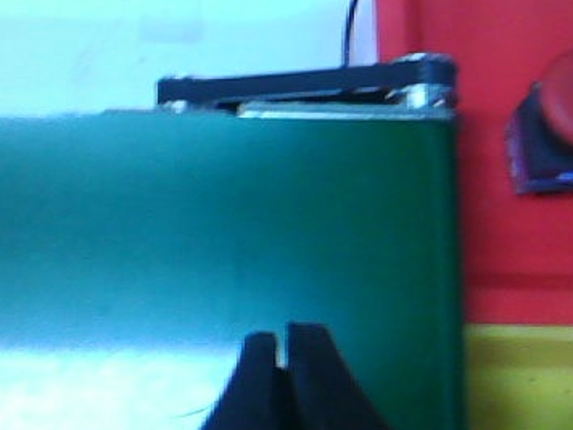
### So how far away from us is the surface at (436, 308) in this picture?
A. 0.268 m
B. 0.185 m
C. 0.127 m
A.

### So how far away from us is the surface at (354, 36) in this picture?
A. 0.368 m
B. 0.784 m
A.

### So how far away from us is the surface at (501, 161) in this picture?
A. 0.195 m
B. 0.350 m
B.

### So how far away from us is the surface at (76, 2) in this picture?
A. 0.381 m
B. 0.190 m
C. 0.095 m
A.

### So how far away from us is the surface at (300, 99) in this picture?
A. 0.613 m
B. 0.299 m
B.

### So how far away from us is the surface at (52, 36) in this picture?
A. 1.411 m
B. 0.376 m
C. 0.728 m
B.

